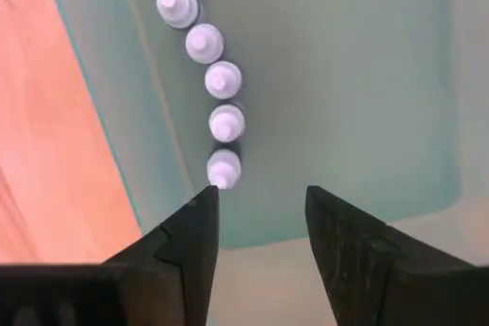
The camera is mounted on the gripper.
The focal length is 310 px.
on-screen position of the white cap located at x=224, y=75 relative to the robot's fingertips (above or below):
above
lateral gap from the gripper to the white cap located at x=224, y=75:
left by 1.4 cm
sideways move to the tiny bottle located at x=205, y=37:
left by 2.2 cm
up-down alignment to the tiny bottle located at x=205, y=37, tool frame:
up by 5.7 cm
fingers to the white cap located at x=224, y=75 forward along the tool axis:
4.7 cm
